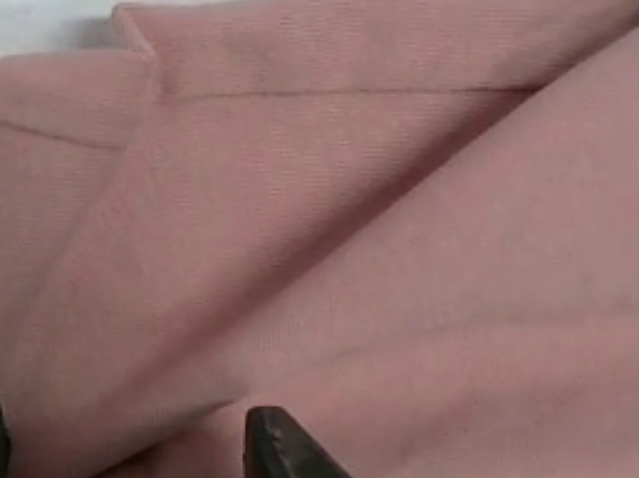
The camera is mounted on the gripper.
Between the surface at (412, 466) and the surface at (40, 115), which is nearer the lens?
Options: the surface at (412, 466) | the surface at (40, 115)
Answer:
the surface at (40, 115)
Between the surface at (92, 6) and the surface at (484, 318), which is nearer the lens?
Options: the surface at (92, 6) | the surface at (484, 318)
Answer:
the surface at (92, 6)
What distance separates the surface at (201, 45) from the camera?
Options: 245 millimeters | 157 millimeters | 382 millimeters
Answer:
157 millimeters
